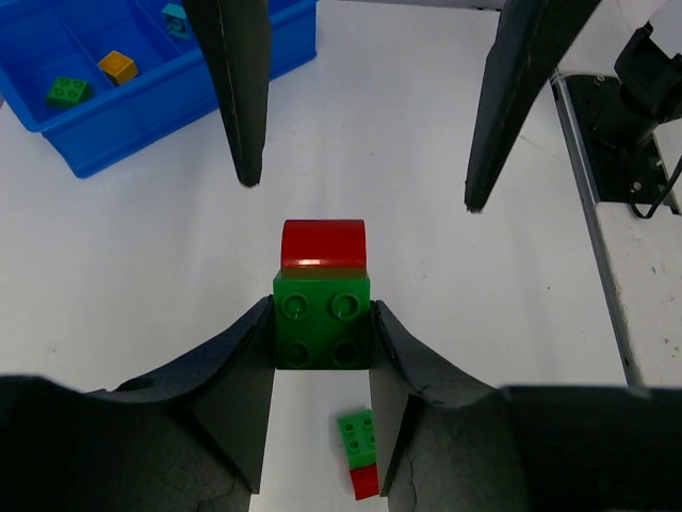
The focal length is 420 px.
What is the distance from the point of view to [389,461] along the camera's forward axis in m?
0.078

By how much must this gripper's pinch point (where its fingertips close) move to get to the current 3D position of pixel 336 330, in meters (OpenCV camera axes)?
(0.005, 0.005, -0.016)

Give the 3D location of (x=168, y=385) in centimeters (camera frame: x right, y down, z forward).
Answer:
(-3.1, 2.3, 7.5)

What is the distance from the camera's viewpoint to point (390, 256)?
1.460ft

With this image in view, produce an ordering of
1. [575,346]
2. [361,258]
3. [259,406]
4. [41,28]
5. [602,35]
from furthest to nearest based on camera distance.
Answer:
[602,35], [41,28], [575,346], [361,258], [259,406]

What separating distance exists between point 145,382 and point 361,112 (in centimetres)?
49.7

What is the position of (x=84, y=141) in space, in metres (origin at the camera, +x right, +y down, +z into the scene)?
(-0.264, -0.121, 0.427)

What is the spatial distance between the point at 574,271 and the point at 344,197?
264mm

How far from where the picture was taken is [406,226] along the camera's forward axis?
46.1 centimetres

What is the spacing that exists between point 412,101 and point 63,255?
44.2 cm

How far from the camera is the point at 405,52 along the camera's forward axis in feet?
1.882

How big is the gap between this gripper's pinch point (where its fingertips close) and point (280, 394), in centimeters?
25.9

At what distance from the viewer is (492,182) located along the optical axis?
136 mm

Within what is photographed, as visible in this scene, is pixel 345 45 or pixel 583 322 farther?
pixel 345 45

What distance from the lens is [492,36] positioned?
59.9 cm

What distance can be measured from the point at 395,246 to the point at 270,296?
1.046 ft

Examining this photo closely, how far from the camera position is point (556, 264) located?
1.486ft

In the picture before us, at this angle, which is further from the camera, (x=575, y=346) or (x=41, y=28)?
(x=41, y=28)

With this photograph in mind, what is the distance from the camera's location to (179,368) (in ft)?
0.281

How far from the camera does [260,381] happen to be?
0.116 m

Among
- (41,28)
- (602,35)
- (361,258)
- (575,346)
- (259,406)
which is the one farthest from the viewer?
(602,35)

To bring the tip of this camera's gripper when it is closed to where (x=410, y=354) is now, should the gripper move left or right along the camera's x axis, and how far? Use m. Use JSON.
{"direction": "right", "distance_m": 0.022}

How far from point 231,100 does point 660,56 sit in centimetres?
46.2

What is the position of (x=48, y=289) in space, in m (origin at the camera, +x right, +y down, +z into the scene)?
(-0.288, 0.031, 0.408)

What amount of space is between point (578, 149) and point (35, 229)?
2.069ft

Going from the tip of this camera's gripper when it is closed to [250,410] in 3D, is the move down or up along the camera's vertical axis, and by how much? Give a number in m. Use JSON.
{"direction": "down", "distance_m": 0.020}

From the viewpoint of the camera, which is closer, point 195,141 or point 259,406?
point 259,406
